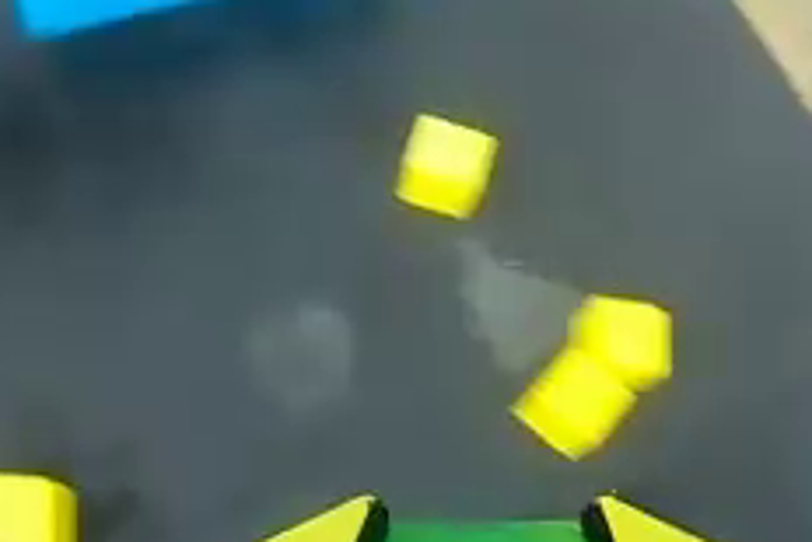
The depth at the yellow cube at column 446, row 159 is 0.328 m.
The width of the yellow cube at column 446, row 159 is 0.039 m.
